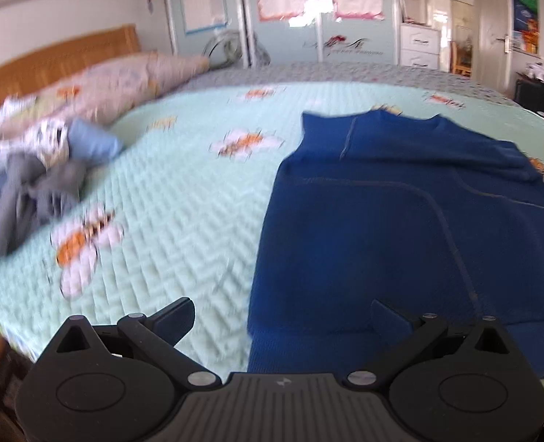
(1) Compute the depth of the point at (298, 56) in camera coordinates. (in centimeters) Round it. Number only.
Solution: 210
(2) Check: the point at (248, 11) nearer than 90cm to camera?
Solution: nope
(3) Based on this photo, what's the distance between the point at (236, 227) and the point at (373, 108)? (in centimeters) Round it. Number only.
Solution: 56
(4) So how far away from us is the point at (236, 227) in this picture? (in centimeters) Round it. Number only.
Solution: 30
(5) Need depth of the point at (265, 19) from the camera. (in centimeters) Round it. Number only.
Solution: 193
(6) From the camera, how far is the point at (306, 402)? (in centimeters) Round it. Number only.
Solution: 5
